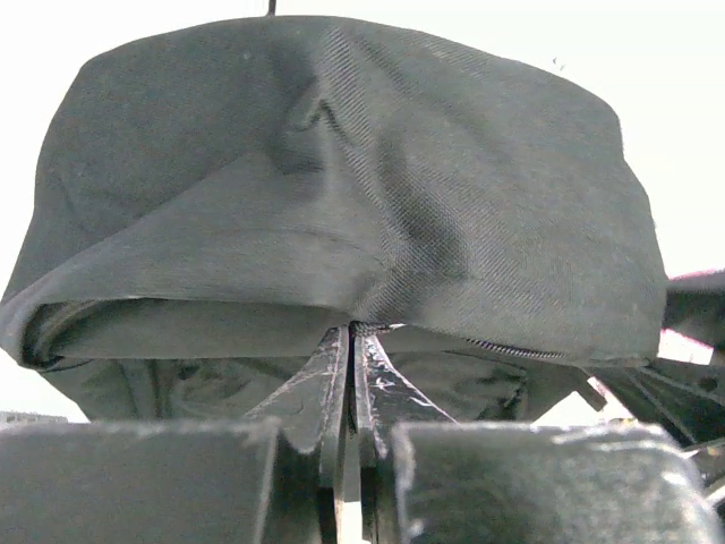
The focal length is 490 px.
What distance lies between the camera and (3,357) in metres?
0.44

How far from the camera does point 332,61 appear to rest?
0.15 m

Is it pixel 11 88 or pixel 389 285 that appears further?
pixel 11 88

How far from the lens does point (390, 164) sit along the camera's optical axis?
0.15m

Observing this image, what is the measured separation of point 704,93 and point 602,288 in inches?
30.78

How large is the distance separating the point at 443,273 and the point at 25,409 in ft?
1.45

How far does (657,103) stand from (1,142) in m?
0.97

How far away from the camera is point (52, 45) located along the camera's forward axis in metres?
0.57

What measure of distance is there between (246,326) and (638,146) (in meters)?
0.93

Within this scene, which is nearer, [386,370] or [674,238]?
[386,370]

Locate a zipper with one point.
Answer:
[519, 351]

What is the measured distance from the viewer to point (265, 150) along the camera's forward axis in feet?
0.50

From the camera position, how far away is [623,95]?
2.894 ft

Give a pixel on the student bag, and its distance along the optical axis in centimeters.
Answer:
(332, 170), 14.4 centimeters

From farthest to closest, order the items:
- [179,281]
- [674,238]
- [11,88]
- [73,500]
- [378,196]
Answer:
[674,238] > [11,88] > [378,196] > [179,281] > [73,500]

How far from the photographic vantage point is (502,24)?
843mm

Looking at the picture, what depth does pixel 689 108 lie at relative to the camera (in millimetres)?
788

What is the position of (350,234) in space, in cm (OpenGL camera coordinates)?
(-0.3, 1.1, -14.2)

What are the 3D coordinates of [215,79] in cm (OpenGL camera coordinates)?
(-5.0, 6.6, -16.7)
